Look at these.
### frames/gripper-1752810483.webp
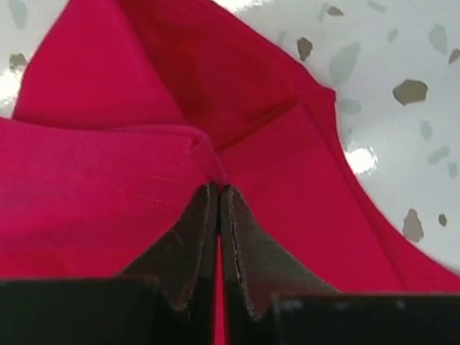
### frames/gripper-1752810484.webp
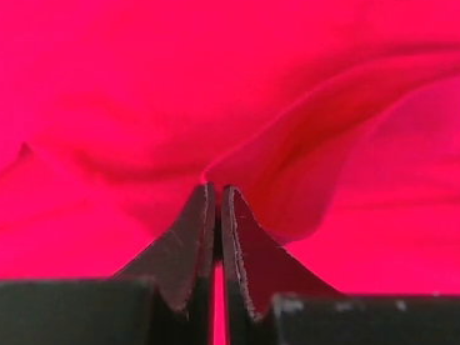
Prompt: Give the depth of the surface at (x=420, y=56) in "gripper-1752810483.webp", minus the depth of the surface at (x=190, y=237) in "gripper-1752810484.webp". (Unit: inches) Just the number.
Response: 6.6

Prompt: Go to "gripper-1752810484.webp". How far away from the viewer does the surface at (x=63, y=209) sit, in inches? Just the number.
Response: 9.2

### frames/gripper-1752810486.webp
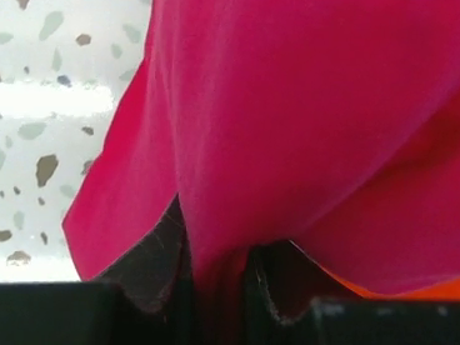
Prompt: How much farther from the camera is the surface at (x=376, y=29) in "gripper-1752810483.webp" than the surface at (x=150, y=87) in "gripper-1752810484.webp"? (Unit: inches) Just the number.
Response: 2.7

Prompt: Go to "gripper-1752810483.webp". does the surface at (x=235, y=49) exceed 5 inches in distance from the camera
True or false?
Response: true

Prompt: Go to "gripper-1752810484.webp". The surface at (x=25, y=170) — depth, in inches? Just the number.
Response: 8.9

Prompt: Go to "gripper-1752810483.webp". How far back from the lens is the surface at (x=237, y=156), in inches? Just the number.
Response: 10.7

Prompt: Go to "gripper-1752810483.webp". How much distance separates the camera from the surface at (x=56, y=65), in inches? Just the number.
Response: 10.5

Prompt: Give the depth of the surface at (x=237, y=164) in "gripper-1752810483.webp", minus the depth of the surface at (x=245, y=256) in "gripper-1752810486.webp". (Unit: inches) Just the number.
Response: 7.1

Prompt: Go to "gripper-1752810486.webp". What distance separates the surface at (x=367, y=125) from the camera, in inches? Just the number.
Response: 4.6

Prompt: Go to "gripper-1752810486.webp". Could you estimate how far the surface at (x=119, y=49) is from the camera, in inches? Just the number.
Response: 12.9

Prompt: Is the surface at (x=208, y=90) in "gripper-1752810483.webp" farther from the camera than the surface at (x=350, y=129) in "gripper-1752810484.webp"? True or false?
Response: true

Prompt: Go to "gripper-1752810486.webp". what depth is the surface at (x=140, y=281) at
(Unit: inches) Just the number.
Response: 3.1

